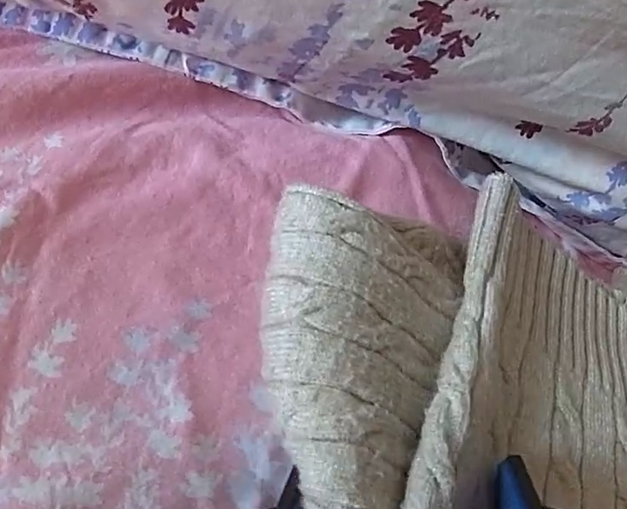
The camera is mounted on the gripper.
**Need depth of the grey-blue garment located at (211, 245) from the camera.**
This photo doesn't show any grey-blue garment.

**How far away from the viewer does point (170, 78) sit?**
I'd estimate 17.2 centimetres.

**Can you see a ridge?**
Yes.

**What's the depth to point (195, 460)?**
Estimated at 11.9 centimetres.

